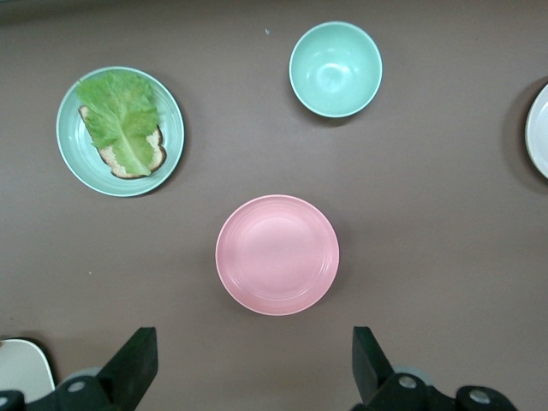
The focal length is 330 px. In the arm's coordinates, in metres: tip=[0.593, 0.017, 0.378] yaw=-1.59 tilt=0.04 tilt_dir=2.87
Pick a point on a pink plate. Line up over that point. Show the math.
Pink plate: pixel (277, 253)
Where the gripper would land: (272, 217)
Offset right in the picture ≈ 0.007 m
Offset up in the picture ≈ -0.061 m
Picture right, in the arm's axes = (cos(yaw), sin(yaw)) = (cos(-1.59), sin(-1.59)) = (-0.019, -1.000)
Picture up, in the arm's axes = (-sin(yaw), cos(yaw)) = (1.000, -0.019)
Move = offset right × picture right + offset up × picture up = 0.007 × (-0.019, -1.000) + (-0.061) × (1.000, -0.019) = (-0.061, -0.006) m
New position = tip + move = (0.593, 0.017) + (-0.061, -0.006) = (0.532, 0.011) m
Length of the move = √((-0.061)² + (-0.006)²) = 0.061 m
Lined up to begin with (within 0.02 m)? 0.061 ≥ 0.02, so no
